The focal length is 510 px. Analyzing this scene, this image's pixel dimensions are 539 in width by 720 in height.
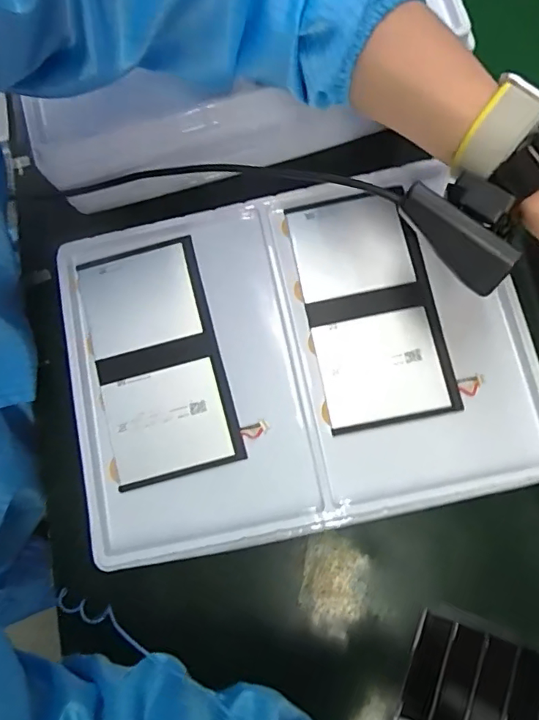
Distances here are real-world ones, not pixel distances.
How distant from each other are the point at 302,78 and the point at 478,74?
9.8cm

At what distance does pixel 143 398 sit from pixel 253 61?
0.760 feet

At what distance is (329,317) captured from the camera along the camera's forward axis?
37.3 centimetres

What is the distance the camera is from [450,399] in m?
0.355

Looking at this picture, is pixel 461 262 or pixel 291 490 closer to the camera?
pixel 461 262

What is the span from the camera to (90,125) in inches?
15.16

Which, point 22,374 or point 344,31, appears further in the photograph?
point 22,374

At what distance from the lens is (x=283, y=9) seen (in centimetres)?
27.3

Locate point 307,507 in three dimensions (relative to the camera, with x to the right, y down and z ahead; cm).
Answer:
(2.6, 10.0, 34.6)

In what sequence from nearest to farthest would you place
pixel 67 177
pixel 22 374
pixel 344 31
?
pixel 344 31 → pixel 22 374 → pixel 67 177

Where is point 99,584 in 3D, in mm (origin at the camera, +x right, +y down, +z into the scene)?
(-124, 164, 372)

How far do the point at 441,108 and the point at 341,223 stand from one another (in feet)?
0.423

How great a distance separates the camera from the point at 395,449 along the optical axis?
13.86 inches

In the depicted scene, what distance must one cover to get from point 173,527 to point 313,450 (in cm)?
11.0

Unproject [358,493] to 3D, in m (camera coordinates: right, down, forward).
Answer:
(0.060, 0.090, 0.345)

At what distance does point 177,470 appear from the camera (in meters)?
0.361

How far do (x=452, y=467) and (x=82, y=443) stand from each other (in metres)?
0.262

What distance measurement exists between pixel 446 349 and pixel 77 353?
0.894 ft

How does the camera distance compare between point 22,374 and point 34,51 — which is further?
point 22,374

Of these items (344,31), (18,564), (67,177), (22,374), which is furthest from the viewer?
(18,564)

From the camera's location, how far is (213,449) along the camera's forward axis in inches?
14.25

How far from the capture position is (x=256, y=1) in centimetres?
27.6

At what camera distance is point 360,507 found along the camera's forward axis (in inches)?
13.53
